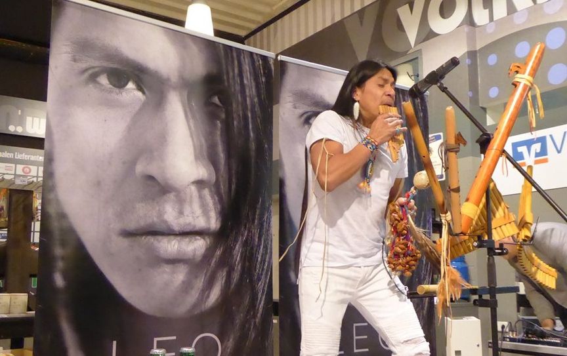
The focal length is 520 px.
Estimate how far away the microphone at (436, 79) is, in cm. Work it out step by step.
Edges: (409, 95), (459, 60)
Physical span across the line of sight: about 24.4 cm
Span in the image = sqrt((459 - 409)^2 + (95 - 60)^2) = 61 px
Distance from the camera = focal length * physical span / span in the image = 520 * 24.4 / 61 = 208.0 cm
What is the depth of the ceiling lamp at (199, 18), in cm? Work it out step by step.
Edges: (200, 0), (200, 33)
Physical span across the line of sight: about 22.4 cm
Span in the image = 33 - 0 = 33 px
Distance from the camera = focal length * physical span / span in the image = 520 * 22.4 / 33 = 353.0 cm
